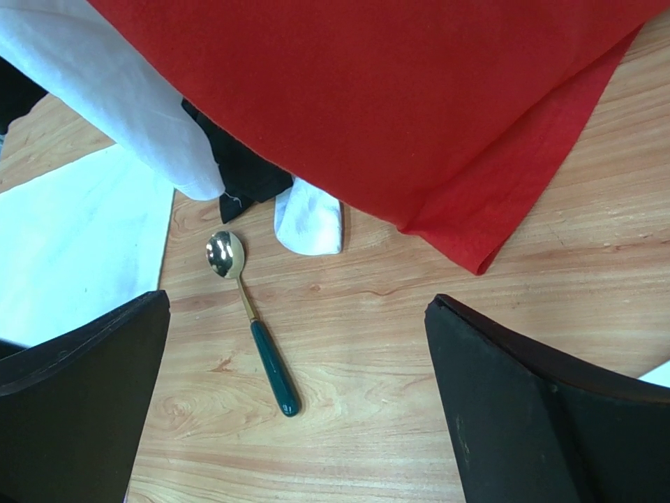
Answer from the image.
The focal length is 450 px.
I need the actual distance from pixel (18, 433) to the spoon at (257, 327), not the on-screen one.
31.3 centimetres
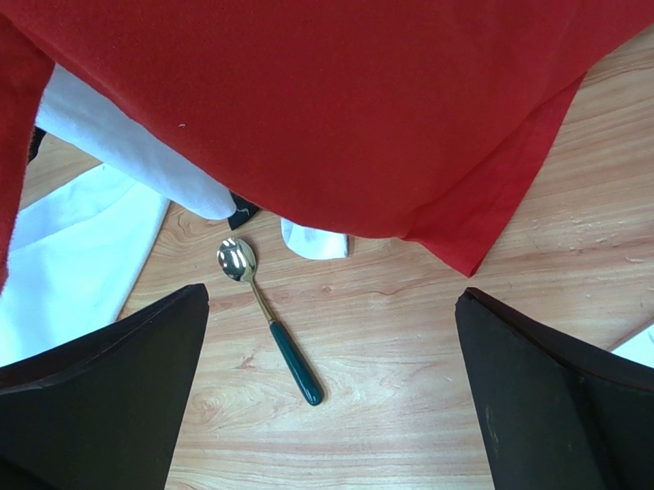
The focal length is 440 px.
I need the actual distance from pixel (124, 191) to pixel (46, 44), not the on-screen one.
48.4 centimetres
